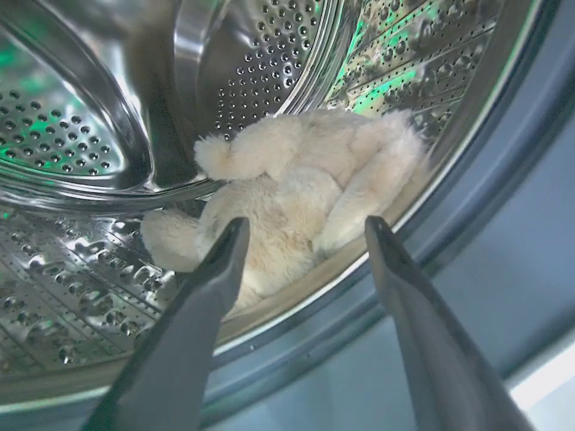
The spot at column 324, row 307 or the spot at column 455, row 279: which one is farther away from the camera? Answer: The spot at column 324, row 307
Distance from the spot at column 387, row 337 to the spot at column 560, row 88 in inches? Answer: Approximately 5.6 inches
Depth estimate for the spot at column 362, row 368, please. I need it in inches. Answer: Approximately 6.0 inches
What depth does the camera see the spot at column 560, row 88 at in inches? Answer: Approximately 4.4 inches
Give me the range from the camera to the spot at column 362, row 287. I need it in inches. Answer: Approximately 7.1 inches
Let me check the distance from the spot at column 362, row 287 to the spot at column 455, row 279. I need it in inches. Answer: Approximately 2.1 inches
